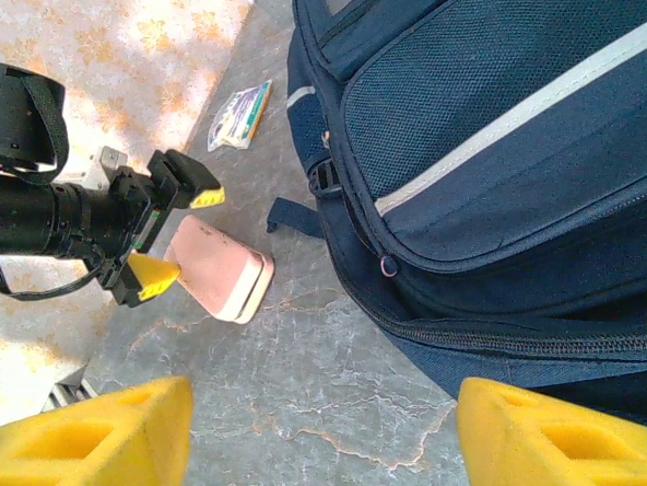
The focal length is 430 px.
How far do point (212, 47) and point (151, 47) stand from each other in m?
0.108

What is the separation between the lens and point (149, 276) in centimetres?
41.1

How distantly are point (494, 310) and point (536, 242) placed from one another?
0.038 metres

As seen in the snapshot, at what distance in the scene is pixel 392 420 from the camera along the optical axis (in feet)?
0.877

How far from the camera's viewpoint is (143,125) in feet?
2.181

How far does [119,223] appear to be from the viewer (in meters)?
0.347

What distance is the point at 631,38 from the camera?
18.0cm

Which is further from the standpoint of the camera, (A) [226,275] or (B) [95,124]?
(B) [95,124]

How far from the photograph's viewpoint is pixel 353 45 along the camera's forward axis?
29.9 cm

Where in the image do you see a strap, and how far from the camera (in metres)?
(293, 212), 0.389 metres

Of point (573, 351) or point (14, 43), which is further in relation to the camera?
point (14, 43)

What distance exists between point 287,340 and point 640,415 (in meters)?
0.239

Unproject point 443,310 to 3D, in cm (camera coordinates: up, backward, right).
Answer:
(-3.4, -21.8, 6.1)

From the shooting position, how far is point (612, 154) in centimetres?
17.2

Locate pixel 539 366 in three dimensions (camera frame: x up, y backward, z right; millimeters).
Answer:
(-46, -158, 80)

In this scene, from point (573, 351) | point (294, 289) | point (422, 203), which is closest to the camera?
point (573, 351)

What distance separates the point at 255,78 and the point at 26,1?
0.303 metres

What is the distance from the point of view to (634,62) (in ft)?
0.576
